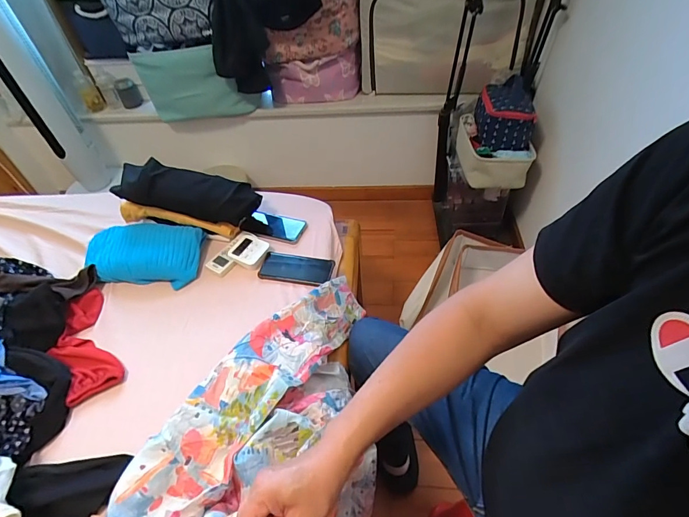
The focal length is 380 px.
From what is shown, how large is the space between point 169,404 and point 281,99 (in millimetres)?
1253

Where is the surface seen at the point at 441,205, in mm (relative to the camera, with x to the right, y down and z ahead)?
(402, -217, 1578)

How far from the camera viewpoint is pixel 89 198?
114.2cm

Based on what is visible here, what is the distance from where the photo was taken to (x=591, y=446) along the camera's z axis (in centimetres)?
28.0

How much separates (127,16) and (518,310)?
1611mm

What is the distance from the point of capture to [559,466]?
0.990ft

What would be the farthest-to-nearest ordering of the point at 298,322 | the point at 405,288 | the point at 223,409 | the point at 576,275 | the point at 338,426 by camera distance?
1. the point at 405,288
2. the point at 298,322
3. the point at 223,409
4. the point at 338,426
5. the point at 576,275

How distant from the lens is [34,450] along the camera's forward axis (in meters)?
0.626

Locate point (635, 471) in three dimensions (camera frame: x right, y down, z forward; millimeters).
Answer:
(188, 138, 247)

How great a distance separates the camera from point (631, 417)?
25.5cm

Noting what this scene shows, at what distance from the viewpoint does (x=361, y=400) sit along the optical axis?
0.435 meters

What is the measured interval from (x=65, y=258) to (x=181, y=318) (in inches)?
15.71

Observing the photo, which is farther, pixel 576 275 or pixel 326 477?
pixel 326 477

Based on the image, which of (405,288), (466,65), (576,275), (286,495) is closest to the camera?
(576,275)

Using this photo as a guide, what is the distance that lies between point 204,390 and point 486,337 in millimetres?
445

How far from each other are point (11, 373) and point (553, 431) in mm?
852

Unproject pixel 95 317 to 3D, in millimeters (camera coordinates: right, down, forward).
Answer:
(-538, 127, 826)

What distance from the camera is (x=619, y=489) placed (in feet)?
0.836

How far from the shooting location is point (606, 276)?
0.291 m

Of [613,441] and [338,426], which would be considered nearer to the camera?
[613,441]

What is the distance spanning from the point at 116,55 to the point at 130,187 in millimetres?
1085

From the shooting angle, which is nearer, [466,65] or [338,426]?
[338,426]

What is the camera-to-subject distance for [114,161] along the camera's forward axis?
1.721 meters
